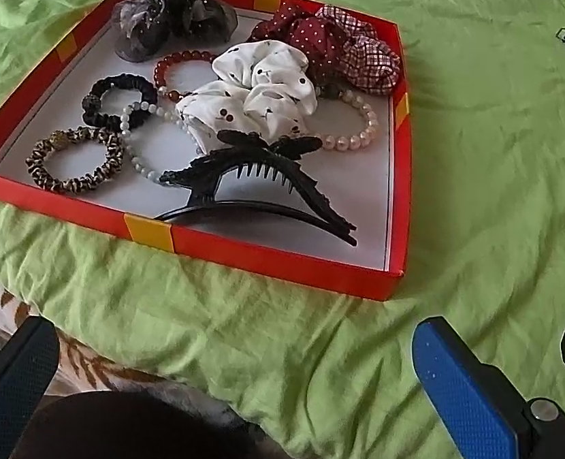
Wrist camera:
Along the depth axis, the green sheet at (546,186) lies beyond the shallow red box at (254,255) by 7.9 cm.
Of the white spotted scrunchie at (260,90) and the point at (175,233), the more remote from the camera is the white spotted scrunchie at (260,90).
The point at (382,290) sits 20.6 cm from the camera.
distance from the white spotted scrunchie at (260,90) to the green sheet at (546,186) is roughly 23.3 cm
Measured from the camera, the point at (408,418) is 19.1 cm away.
In this image, the depth of the point at (269,417) is roughly 18.8 cm.
The distance between the lens and the point at (551,267) is 24.1 cm.
